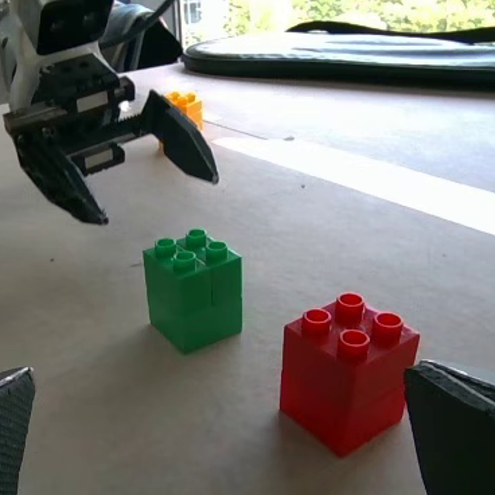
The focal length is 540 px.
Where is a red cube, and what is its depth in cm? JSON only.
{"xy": [347, 350], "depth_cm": 15.5}
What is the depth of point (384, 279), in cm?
26.3
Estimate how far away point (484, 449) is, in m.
0.07
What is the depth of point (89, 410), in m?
0.20
